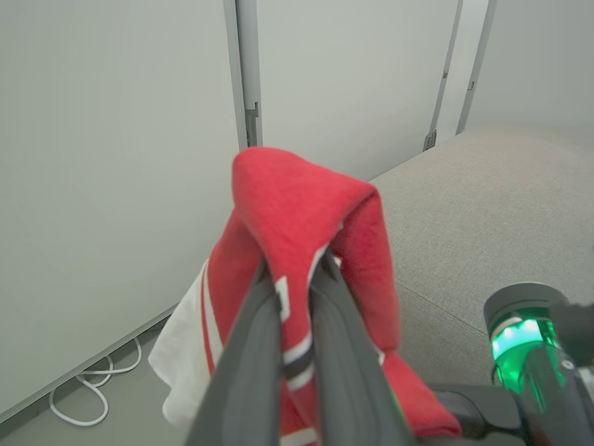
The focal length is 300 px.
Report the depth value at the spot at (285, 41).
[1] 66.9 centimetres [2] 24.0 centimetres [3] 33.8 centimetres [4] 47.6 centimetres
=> [1] 66.9 centimetres
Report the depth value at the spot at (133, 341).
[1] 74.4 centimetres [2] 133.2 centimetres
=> [1] 74.4 centimetres
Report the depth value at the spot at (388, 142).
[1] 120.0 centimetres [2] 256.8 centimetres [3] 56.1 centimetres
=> [1] 120.0 centimetres
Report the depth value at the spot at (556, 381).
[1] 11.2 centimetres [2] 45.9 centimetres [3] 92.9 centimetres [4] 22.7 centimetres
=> [1] 11.2 centimetres
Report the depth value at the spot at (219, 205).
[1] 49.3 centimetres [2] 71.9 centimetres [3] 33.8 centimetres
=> [2] 71.9 centimetres
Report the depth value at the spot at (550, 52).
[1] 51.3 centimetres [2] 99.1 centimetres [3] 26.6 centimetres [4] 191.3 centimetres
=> [2] 99.1 centimetres
